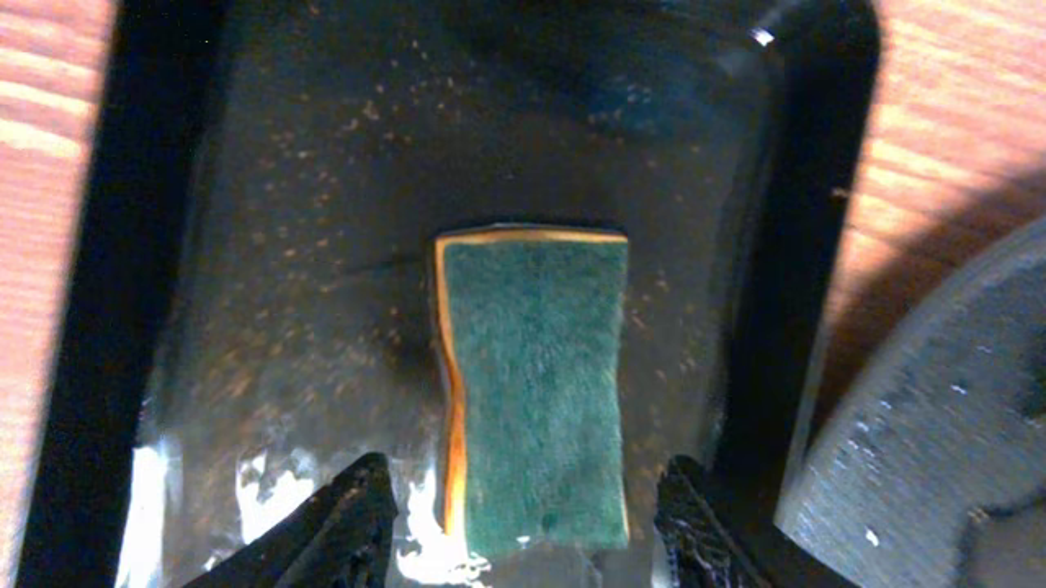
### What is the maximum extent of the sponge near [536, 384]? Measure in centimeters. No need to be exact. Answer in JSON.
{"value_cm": 9}

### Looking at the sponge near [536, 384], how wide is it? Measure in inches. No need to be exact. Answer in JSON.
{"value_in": 2}

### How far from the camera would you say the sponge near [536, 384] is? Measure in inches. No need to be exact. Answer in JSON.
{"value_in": 6}

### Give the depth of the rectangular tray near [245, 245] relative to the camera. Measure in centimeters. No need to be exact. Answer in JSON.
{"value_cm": 16}

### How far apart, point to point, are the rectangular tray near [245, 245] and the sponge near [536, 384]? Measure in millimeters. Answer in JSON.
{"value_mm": 96}

